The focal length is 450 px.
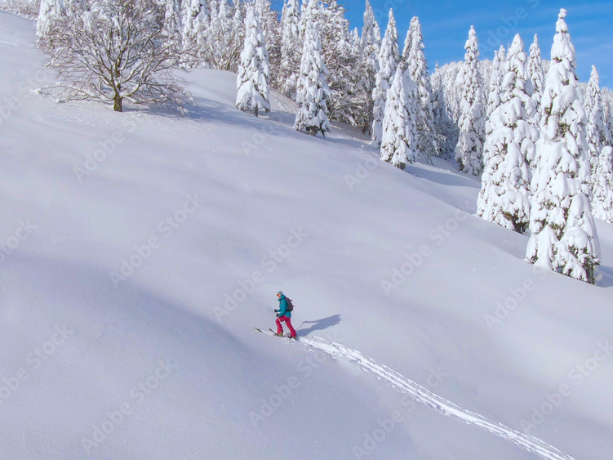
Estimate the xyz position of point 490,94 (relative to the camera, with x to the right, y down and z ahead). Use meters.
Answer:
(17.00, -12.51, 40.50)

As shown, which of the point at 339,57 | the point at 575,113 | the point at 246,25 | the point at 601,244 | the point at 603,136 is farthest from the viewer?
the point at 603,136

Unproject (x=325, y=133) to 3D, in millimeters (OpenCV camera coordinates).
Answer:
(1613, -7982, 37291)

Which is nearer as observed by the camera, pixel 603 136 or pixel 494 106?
pixel 494 106

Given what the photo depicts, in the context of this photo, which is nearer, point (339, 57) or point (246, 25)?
point (246, 25)

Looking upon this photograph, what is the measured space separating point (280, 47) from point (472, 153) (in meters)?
24.6

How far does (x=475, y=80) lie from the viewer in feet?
157

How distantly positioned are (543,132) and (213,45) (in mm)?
42878

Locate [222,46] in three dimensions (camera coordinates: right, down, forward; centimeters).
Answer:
(-948, -2081, 5193)

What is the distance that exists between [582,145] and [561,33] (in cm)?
483

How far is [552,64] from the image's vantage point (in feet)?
60.8

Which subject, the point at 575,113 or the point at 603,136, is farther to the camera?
the point at 603,136

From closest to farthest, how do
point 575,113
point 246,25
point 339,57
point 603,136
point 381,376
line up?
point 381,376
point 575,113
point 246,25
point 339,57
point 603,136

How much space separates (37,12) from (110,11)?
27.5m

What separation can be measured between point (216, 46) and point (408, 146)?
93.6 feet

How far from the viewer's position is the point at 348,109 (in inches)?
1795

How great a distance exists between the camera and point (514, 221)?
25003 millimetres

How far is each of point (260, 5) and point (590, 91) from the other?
44.2 metres

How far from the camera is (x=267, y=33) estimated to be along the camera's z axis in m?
51.5

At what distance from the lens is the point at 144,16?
86.7 feet

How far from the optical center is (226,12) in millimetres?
63122

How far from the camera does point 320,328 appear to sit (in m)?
11.2

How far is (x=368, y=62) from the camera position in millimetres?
47950
